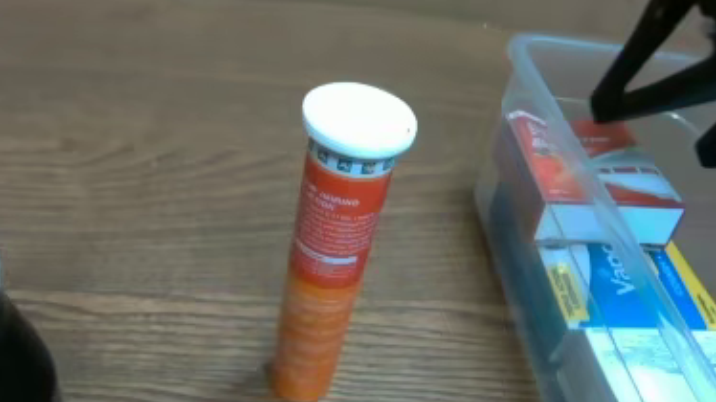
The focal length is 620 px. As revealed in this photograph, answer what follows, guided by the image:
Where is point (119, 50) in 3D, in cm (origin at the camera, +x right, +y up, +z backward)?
(-17.7, 11.1, -46.0)

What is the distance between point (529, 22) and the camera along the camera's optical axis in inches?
25.41

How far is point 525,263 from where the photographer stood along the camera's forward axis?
315mm

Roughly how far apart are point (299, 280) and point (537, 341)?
141 millimetres

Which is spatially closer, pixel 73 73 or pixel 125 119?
pixel 125 119

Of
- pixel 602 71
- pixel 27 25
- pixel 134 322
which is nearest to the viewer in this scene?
pixel 134 322

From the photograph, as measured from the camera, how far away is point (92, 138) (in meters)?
0.375

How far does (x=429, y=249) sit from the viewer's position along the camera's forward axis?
353 millimetres

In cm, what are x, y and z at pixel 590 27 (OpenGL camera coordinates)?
(23.4, 17.4, -65.9)

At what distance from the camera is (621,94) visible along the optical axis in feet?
0.899

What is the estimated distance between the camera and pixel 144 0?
0.532 meters

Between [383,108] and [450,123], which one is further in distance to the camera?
[450,123]

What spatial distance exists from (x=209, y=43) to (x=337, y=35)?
0.370ft

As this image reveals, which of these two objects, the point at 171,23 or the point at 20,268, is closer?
the point at 20,268

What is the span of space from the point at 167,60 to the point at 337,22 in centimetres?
17.0

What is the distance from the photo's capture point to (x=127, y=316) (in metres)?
0.277

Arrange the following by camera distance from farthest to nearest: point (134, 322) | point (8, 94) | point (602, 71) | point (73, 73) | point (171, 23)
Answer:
point (171, 23), point (73, 73), point (8, 94), point (602, 71), point (134, 322)

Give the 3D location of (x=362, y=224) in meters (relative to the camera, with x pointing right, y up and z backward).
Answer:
(0.001, -0.008, -0.197)

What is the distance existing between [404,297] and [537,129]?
0.108 metres

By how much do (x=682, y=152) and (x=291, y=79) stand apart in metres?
0.267

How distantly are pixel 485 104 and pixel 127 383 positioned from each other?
0.350m

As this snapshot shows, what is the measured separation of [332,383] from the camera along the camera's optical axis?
271 mm

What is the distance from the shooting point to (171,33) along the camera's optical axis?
496mm
